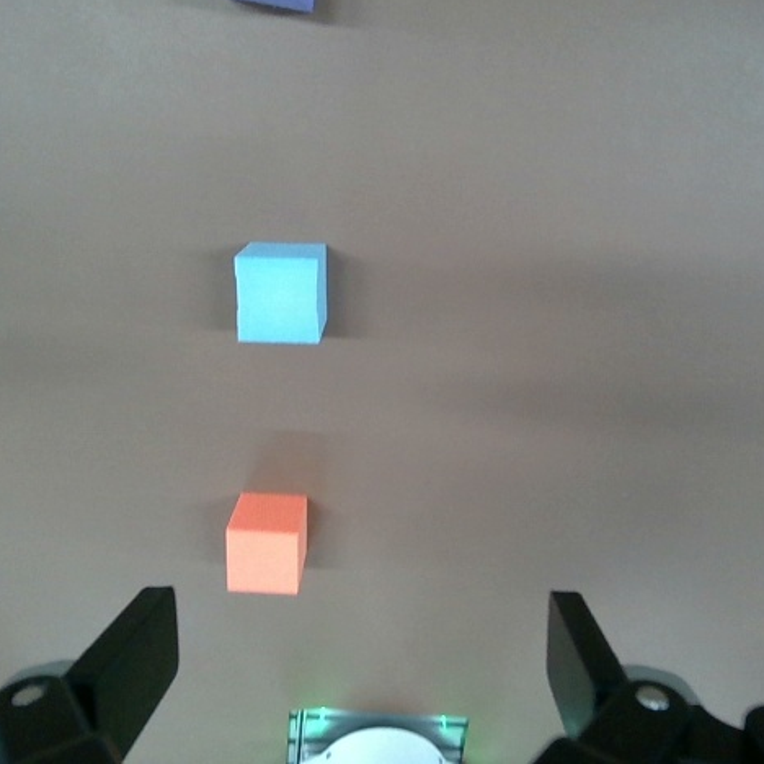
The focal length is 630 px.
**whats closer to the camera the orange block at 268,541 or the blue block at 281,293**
I'd say the blue block.

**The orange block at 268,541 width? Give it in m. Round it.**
Just about 0.07 m.

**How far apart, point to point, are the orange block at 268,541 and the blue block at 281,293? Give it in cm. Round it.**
Approximately 21 cm.

